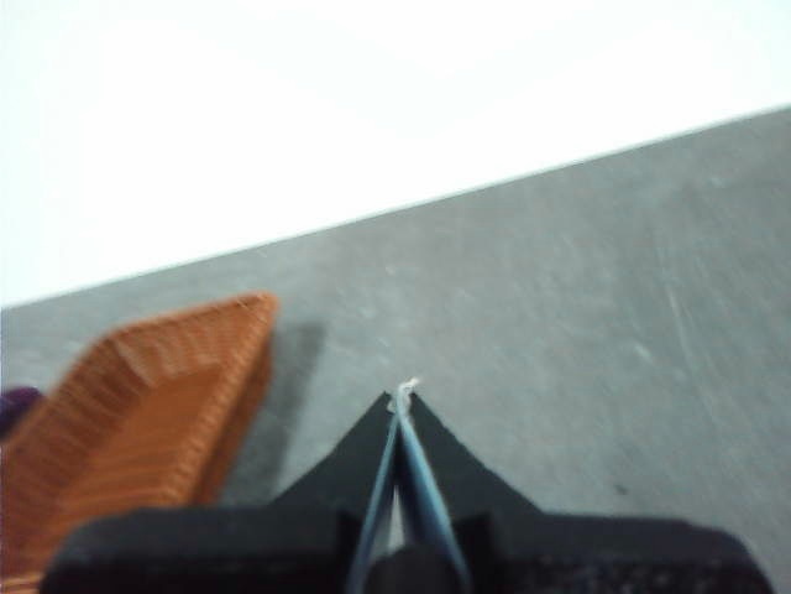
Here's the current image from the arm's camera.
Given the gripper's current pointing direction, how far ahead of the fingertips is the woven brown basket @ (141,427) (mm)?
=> 303 mm
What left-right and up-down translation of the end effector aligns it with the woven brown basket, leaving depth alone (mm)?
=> 231 mm left, 215 mm down
